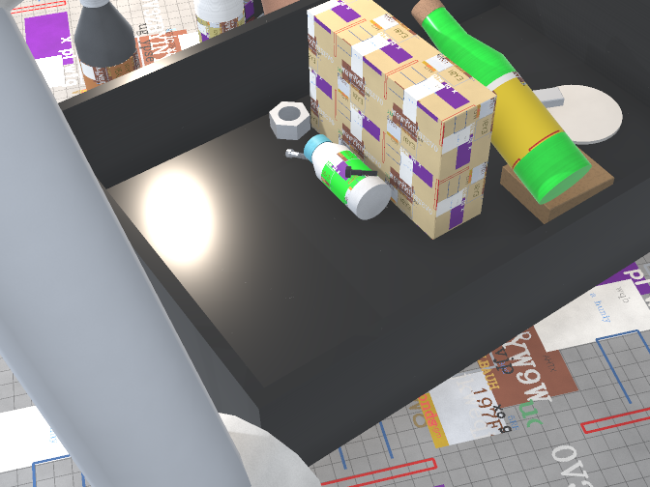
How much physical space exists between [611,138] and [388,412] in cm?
42.1

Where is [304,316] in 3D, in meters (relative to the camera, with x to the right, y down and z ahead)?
(-0.019, 0.067, 0.918)

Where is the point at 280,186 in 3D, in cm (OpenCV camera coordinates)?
(-4.6, -5.8, 103.3)

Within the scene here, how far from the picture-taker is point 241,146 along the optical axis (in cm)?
107.6

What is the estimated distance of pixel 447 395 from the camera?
2.824 feet

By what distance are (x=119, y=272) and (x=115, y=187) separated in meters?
0.570

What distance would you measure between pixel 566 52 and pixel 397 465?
57.8 cm

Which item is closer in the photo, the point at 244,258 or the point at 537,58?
the point at 244,258

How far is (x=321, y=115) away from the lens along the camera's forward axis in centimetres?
106.1

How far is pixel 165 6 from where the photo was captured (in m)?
1.260

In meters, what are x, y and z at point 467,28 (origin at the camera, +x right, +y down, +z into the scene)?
(0.171, -0.258, 1.206)

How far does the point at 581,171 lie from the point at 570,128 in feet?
0.486

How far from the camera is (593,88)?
111.9 centimetres

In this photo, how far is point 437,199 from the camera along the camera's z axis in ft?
3.072

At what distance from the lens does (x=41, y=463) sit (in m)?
0.826

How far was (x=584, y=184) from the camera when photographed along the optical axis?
3.245 ft

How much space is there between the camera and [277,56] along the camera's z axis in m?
1.065

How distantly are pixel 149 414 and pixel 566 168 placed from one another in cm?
53.2

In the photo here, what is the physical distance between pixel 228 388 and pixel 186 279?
0.211 metres
